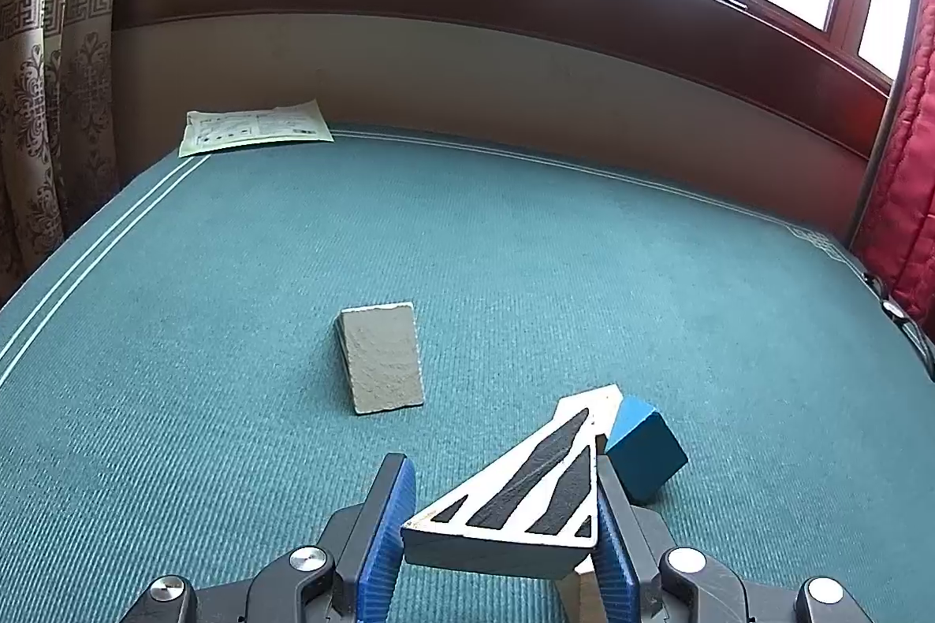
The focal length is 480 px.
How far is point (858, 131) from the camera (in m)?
0.524
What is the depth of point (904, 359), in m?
0.336
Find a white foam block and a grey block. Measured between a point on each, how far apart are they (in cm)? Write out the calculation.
White foam block: at (525, 519), depth ≈ 9.1 cm
Grey block: at (376, 337), depth ≈ 19.6 cm
Offset across the image ≈ 6.6 cm
Depth offset = 19.6 − 9.1 = 10.5 cm
Total distance = √(offset across the image² + depth offset²) = √(6.6² + 10.5²) = 12.4 cm
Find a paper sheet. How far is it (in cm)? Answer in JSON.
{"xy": [210, 131], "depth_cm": 39.0}
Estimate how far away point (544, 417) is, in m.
0.211
